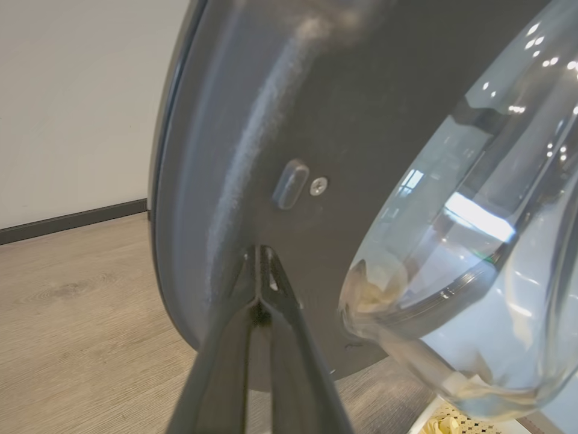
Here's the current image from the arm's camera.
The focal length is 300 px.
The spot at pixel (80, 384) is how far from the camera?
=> 47.3 cm.
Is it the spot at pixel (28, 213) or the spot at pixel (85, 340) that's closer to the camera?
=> The spot at pixel (85, 340).
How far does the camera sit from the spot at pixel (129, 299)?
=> 60.9 cm.
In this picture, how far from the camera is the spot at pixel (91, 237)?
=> 71.2 cm.
